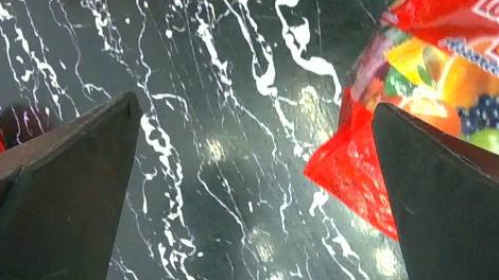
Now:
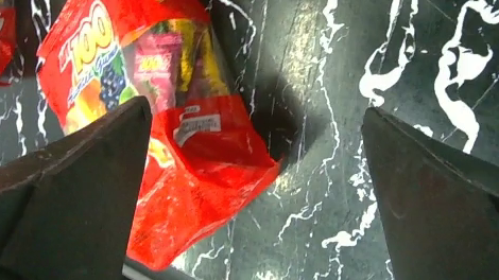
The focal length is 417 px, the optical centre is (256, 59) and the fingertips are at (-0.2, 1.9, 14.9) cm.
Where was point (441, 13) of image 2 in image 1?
[268, 17]
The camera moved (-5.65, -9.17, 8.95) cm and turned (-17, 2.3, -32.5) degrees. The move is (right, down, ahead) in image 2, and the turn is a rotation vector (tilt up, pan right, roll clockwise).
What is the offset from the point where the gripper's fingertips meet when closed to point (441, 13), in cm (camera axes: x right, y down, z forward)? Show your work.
Match in image 1: (268, 17)
Lens distortion: small
Without the rotation = (268, 17) rotated by (17, -2.3, 32.5) degrees = (311, -99)
Parallax in x = 311 - 441 = -130 px
Pixels from centre = 311 - 256 = 55 px
Depth = (focal length × move right - pixels from centre × move ahead) / parallax = (417 × (-5.65) - 55 × 8.95) / (-130) = (-2356.05 - 492.25) / (-130) = -2848.3 / (-130) = 21.9 cm
Right of the camera = (x - centre x) × depth / focal length = (441 - 256) × 21.9 / 417 = 9.7 cm
Down from the camera = (y - centre y) × depth / focal length = (13 - 59) × 21.9 / 417 = -2.4 cm
Offset = (right, down, depth) - fingertips = (9.7, -2.4, 21.9) - (-0.2, 1.9, 14.9) = (9.9, -4.3, 7.0) cm
Would the fingertips close on that exact spot? no
